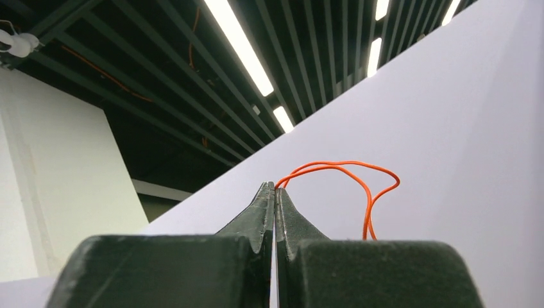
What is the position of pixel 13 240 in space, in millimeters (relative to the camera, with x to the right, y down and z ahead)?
(-805, 257, 837)

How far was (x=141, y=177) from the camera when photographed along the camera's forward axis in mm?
2497

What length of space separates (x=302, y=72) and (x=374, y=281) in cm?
264.7

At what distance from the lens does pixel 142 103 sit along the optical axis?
6.242 ft

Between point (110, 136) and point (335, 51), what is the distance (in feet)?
6.521

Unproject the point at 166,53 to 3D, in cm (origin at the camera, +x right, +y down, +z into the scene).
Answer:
(-67.6, -63.1, 168.4)

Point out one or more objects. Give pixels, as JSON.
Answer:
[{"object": "orange cable", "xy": [349, 168]}]

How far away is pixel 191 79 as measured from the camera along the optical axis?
198.2 centimetres

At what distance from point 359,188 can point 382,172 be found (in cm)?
5.5

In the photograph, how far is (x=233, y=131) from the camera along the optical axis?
2.830 m

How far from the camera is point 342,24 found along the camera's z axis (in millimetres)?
2282

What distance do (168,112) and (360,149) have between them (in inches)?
74.08

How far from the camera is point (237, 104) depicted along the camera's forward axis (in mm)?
2524

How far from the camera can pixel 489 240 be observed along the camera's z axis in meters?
0.482

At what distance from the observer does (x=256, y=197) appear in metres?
0.122

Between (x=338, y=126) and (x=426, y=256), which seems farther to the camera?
(x=338, y=126)

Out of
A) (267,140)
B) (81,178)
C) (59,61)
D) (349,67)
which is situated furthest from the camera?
(267,140)

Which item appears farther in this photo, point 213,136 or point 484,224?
point 213,136
